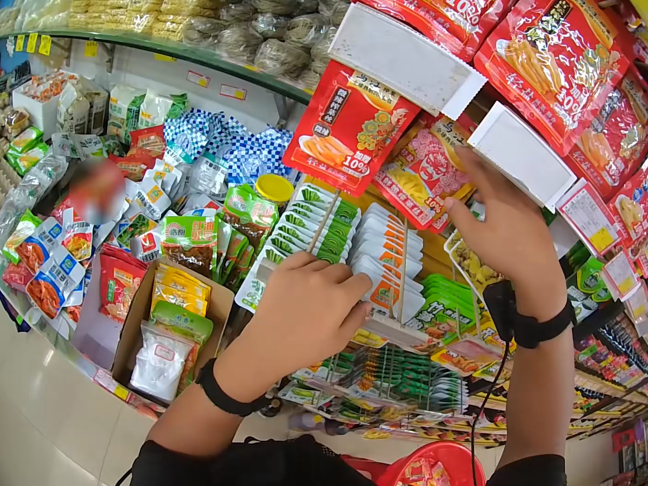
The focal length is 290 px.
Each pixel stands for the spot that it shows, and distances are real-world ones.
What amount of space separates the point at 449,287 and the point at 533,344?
24.8 cm

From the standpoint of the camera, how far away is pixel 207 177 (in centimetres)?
81.8

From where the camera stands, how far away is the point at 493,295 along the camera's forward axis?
0.27 metres

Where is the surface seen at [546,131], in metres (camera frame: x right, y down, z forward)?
(0.175, -0.092, 0.162)

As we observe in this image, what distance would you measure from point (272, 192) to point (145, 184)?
1.265ft

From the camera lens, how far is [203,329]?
1.748ft

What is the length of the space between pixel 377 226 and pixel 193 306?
1.290 feet

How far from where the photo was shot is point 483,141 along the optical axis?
0.539 feet

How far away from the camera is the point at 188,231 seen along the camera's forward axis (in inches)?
23.16

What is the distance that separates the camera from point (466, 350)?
32.9 centimetres

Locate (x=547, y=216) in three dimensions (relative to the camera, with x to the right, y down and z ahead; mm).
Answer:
(250, -32, 247)

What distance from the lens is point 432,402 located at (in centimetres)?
63.0

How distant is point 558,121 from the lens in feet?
0.50

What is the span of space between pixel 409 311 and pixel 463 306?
0.11 metres

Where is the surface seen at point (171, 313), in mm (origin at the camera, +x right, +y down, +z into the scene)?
(-312, 139, 506)

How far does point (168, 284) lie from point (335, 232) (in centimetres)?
36.1

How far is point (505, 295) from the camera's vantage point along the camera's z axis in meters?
0.25
